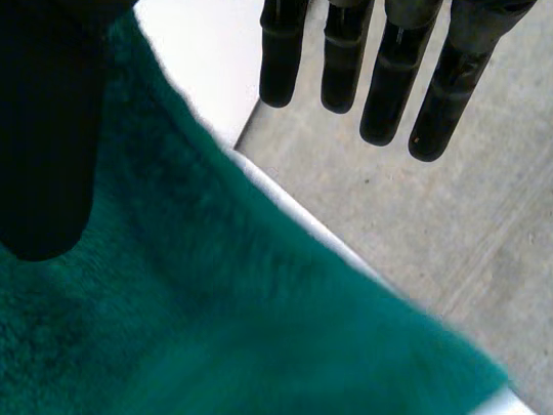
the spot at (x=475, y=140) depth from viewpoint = 0.518 m
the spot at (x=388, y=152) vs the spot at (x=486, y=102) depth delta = 0.095 m
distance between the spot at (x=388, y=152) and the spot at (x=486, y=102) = 0.148 m
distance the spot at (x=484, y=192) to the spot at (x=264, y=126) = 0.488 m
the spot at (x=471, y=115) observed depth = 0.531 m
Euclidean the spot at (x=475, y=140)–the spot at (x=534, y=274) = 0.180 m
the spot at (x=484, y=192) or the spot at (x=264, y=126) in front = the spot at (x=484, y=192)
